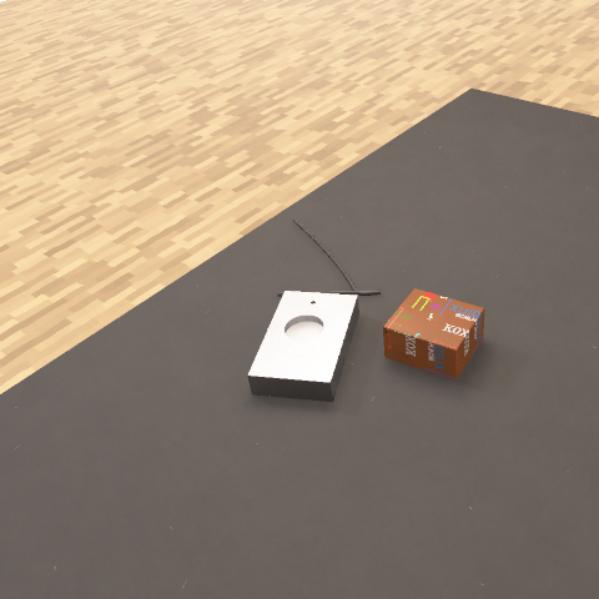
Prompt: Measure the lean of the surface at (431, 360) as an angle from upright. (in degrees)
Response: 0 degrees

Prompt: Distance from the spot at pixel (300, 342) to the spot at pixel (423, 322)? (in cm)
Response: 12.8 centimeters

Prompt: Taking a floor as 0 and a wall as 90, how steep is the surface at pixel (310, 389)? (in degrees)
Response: 90 degrees

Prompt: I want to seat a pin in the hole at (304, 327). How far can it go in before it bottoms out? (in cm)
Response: 0.9 centimeters

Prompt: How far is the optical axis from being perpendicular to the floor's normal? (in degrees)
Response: 38 degrees

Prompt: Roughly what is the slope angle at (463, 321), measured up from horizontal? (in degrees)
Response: 0 degrees

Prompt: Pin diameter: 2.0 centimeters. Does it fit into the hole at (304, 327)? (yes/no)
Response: Yes

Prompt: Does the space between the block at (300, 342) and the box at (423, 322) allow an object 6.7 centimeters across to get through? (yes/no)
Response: No

